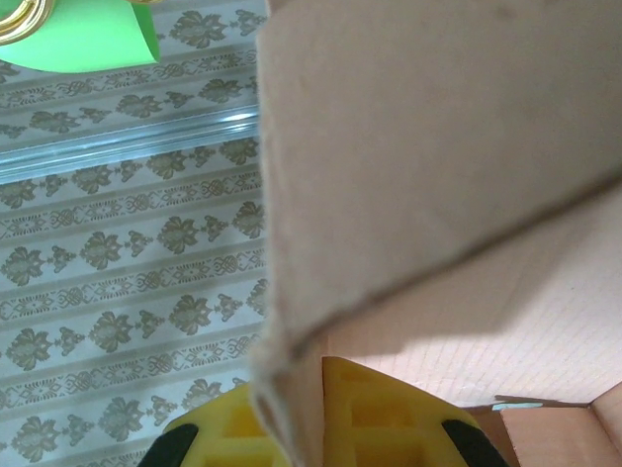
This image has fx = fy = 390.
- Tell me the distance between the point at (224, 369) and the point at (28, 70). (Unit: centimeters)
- 51.2 centimeters
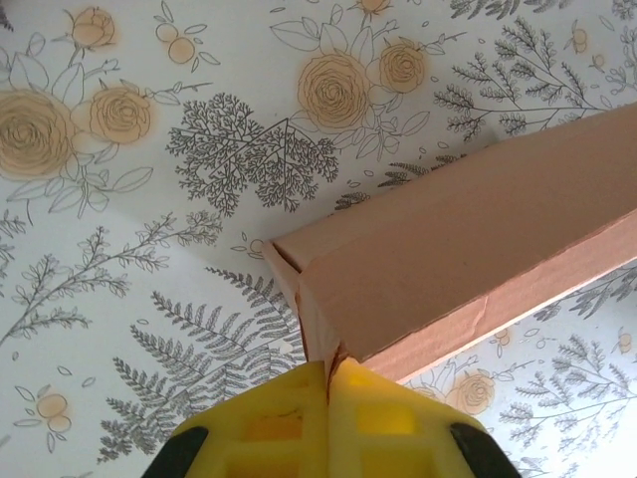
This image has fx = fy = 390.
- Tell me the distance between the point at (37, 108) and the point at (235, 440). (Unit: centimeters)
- 18.7 centimeters
